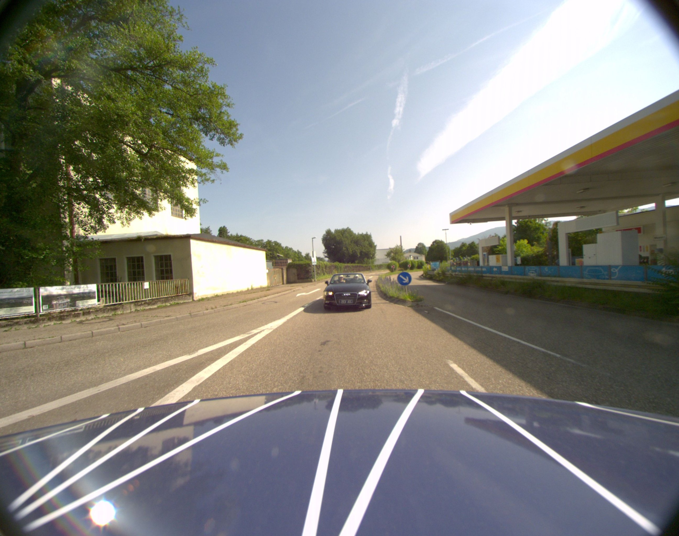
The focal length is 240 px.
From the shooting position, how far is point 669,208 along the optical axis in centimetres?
1392

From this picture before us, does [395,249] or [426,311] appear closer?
[426,311]

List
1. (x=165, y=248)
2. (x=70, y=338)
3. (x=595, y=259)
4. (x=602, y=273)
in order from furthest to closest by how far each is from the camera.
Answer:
1. (x=165, y=248)
2. (x=595, y=259)
3. (x=602, y=273)
4. (x=70, y=338)

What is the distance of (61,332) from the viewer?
6.60 metres

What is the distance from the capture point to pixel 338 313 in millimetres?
8605

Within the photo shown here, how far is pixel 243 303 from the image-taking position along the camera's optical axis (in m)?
11.6

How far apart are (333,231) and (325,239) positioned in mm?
3478

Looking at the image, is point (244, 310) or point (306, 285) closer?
point (244, 310)

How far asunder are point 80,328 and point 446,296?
14.0m

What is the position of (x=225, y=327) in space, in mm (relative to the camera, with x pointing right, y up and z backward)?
(-3533, -1730, -7281)

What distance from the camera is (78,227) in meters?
10.7

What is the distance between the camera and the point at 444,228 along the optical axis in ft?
203

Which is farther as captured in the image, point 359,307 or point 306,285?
point 306,285

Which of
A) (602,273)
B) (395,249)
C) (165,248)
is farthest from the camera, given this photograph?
(395,249)

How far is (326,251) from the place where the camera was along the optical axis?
74269 mm

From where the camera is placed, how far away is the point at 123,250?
12.6 metres

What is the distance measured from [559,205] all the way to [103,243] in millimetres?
26547

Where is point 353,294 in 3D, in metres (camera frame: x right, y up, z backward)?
(0.45, -0.88, -8.65)

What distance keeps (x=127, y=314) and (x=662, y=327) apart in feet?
52.6

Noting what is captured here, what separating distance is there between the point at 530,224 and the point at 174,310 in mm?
56284

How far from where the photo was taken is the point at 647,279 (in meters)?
7.20

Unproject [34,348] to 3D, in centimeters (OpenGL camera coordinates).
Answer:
(-676, -172, -525)

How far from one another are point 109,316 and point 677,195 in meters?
28.9
